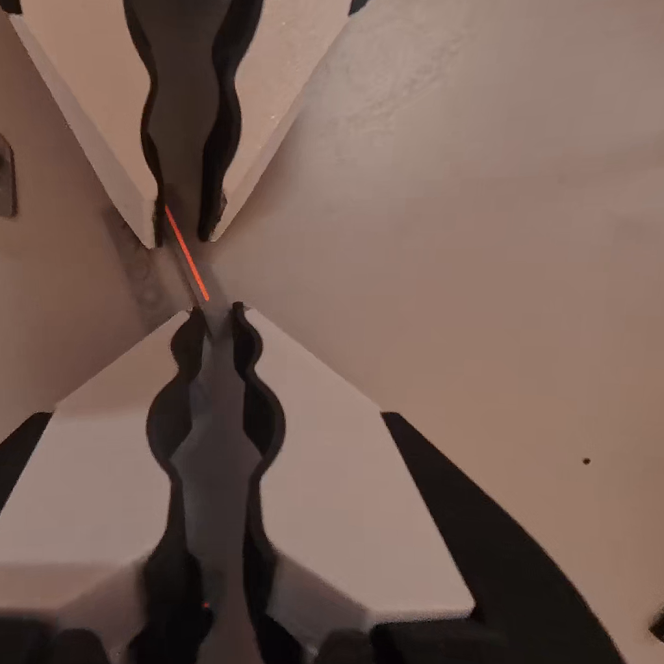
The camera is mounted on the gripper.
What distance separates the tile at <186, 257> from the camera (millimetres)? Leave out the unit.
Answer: 150
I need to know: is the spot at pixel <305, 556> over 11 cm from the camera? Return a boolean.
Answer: False
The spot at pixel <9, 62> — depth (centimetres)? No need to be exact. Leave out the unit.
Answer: 14
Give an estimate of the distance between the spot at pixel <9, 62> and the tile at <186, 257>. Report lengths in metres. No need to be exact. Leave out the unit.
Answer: 0.08
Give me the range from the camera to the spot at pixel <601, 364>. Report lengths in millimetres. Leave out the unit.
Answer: 179
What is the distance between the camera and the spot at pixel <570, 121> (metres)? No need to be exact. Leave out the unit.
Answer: 0.18
